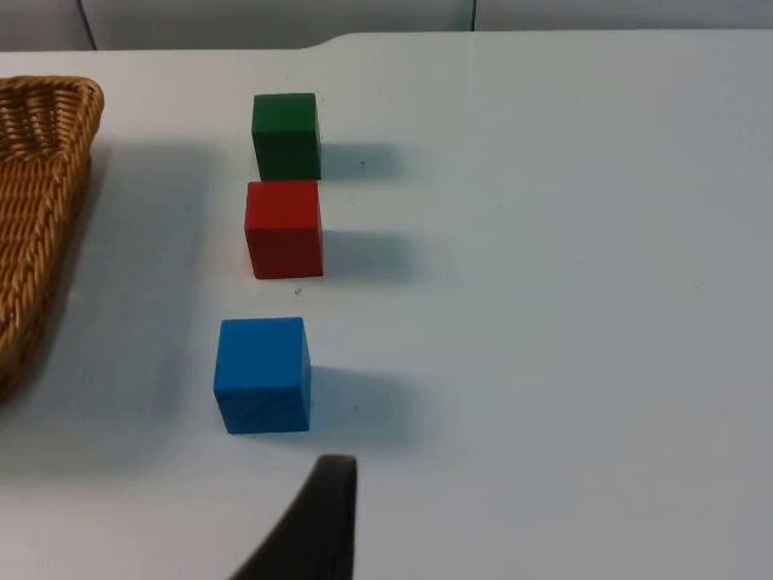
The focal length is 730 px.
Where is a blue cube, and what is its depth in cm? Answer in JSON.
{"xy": [263, 373], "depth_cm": 41.8}
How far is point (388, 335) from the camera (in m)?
0.502
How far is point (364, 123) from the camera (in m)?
0.667
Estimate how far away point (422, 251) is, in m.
0.555
